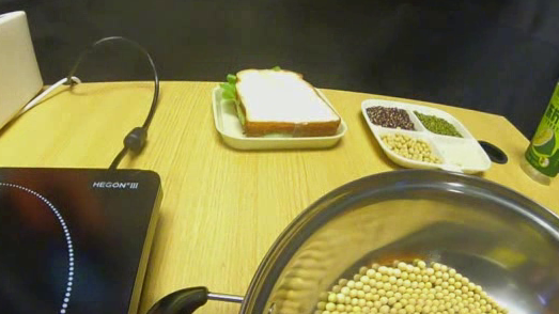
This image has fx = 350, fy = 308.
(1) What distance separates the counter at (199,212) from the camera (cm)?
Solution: I'd estimate 25.9 cm.
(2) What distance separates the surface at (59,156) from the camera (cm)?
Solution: I'd estimate 30.3 cm.
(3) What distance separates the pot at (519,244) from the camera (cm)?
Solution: I'd estimate 20.2 cm.
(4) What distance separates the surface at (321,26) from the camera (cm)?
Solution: I'd estimate 53.4 cm.
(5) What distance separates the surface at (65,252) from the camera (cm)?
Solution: I'd estimate 15.4 cm.
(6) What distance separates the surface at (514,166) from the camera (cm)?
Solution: I'd estimate 36.3 cm.
